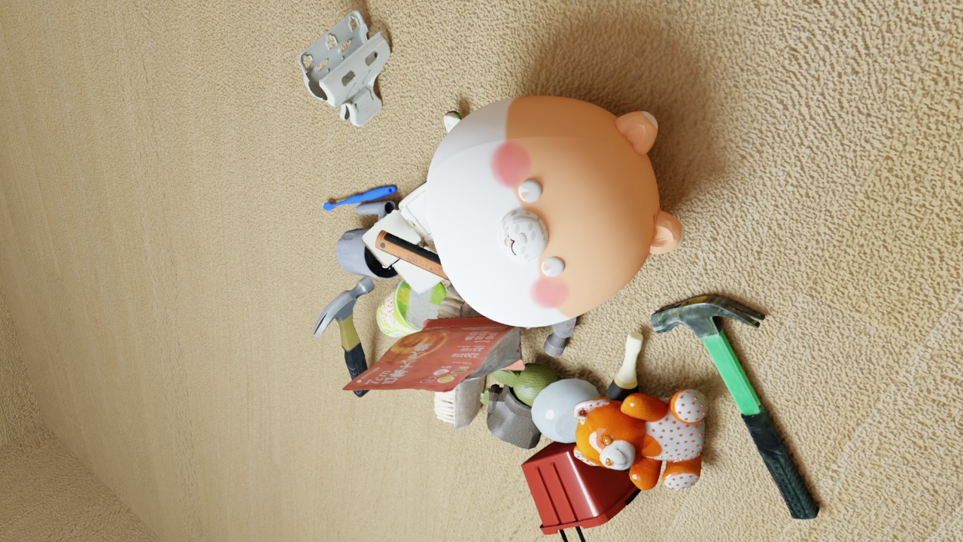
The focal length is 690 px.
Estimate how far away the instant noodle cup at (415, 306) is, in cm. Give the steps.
Opposite edges: (376, 309), (438, 309)
Physical span across the view ≈ 10.1 cm
Span in the image = 438 - 376 = 62 px
Distance from the camera = focal length · physical span / span in the image = 690 · 10.1 / 62 = 112.4 cm
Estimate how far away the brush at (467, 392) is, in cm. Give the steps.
Opposite edges: (460, 295), (454, 427)
Physical span across the view ≈ 21.3 cm
Span in the image = √((460 - 454)² + (427 - 295)²) = 132 px
Distance from the camera = focal length · physical span / span in the image = 690 · 21.3 / 132 = 111.3 cm
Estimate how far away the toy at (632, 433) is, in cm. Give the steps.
Opposite edges: (575, 439), (704, 439)
Physical span across the view ≈ 17.1 cm
Span in the image = 704 - 575 = 129 px
Distance from the camera = focal length · physical span / span in the image = 690 · 17.1 / 129 = 91.5 cm
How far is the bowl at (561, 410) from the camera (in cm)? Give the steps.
Opposite edges: (577, 378), (546, 436)
Physical span across the view ≈ 9.6 cm
Span in the image = √((577 - 546)² + (436 - 378)²) = 66 px
Distance from the camera = focal length · physical span / span in the image = 690 · 9.6 / 66 = 100.4 cm
